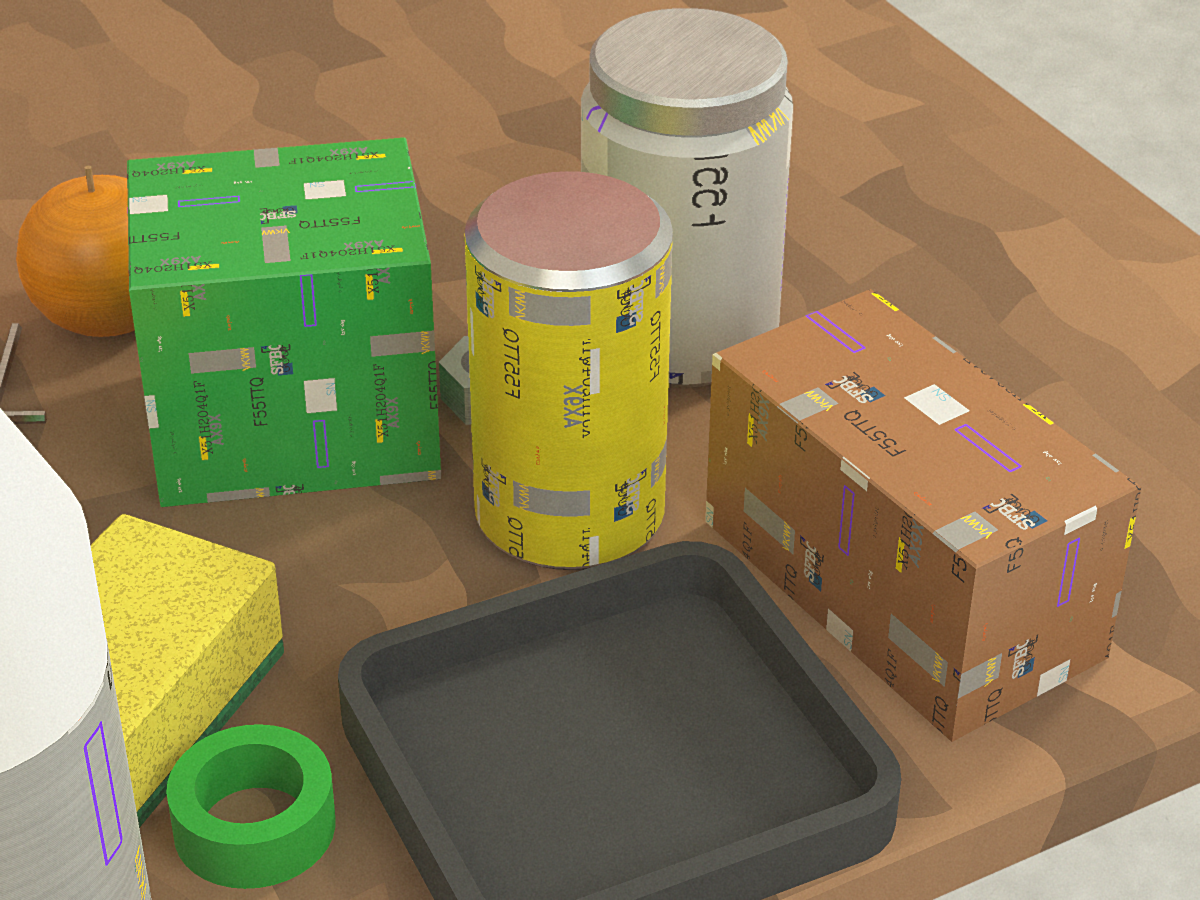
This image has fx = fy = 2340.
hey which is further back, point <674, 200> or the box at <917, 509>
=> It would be point <674, 200>.
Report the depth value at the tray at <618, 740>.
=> The camera is 0.727 m from the tray at <618, 740>.
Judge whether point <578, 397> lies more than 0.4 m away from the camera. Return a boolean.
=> true
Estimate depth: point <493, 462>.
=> Its depth is about 0.774 m.
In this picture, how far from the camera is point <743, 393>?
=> Point <743, 393> sits about 0.760 m away.
